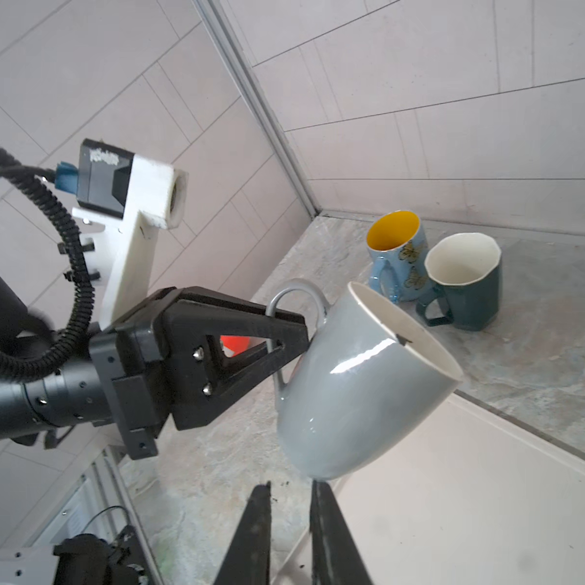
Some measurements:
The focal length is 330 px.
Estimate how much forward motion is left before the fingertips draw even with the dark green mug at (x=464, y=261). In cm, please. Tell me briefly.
35.3 centimetres ahead.
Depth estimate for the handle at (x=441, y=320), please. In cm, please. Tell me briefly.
45.5 centimetres from the camera.
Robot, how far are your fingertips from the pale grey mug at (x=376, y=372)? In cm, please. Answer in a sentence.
Distance is 8.1 centimetres.
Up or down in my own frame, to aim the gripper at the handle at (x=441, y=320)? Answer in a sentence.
For pointing at the handle at (x=441, y=320), the required vertical shift in the gripper's frame is down.
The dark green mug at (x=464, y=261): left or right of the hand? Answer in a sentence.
I'd say right.
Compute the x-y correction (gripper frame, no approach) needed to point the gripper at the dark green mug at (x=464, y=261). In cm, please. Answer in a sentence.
Shift 23.6 centimetres to the right and 4.8 centimetres down.
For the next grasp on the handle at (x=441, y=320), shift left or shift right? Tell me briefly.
Should be right.
